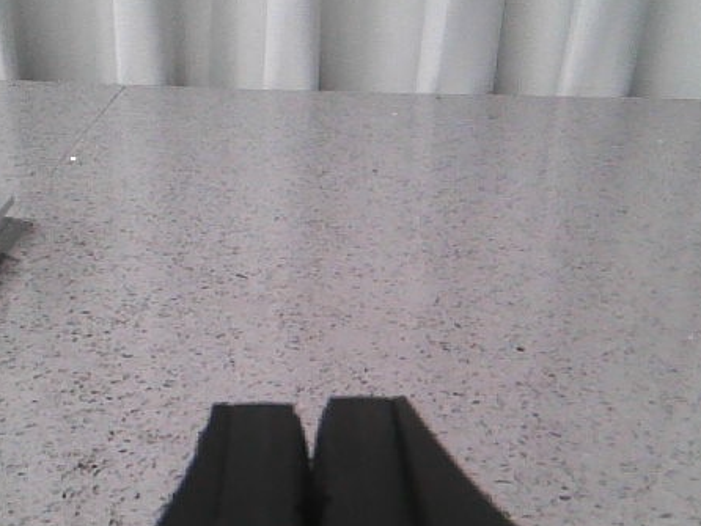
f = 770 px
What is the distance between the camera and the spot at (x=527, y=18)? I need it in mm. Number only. 701
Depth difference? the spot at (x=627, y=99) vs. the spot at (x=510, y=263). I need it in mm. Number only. 319
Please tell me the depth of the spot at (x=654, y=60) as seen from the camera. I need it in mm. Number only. 721
